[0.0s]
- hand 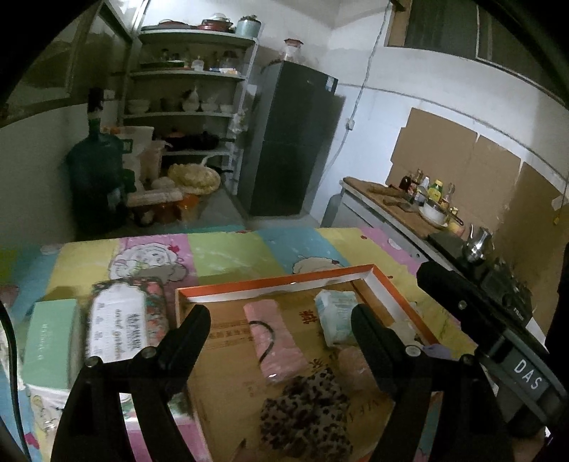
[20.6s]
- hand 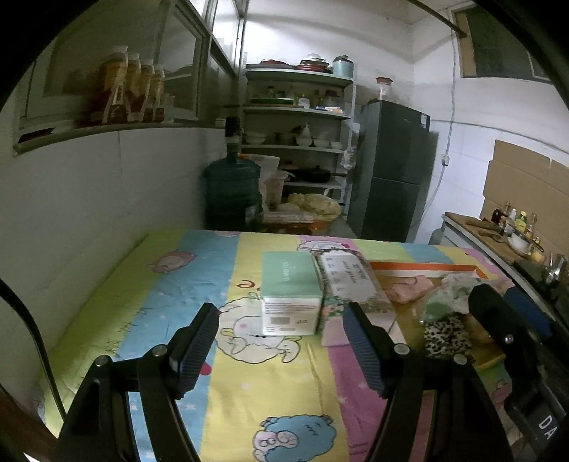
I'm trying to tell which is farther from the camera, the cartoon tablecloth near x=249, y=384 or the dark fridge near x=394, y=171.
The dark fridge.
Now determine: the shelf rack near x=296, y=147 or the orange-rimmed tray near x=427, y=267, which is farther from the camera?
That would be the shelf rack.
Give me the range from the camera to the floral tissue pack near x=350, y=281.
Around 24.9 centimeters.
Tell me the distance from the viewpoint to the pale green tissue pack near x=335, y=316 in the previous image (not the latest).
It's 23.4 centimeters away.
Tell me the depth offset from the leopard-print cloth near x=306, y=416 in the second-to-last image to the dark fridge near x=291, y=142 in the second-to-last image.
159.8 centimeters more distance.
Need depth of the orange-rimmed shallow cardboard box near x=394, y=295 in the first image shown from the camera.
Close to 29.9 centimeters.
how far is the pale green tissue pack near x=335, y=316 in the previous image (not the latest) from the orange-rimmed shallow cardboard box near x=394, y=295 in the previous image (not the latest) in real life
Estimated: 13.1 centimeters.
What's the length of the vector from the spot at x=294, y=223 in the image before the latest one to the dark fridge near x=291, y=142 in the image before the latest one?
That's roughly 80.5 centimeters.
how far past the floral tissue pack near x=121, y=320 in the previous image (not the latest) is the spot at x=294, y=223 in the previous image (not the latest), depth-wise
205.5 centimeters behind.
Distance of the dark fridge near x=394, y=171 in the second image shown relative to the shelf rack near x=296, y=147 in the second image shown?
Around 92.0 centimeters.
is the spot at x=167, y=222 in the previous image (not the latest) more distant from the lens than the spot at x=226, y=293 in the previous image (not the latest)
Yes.
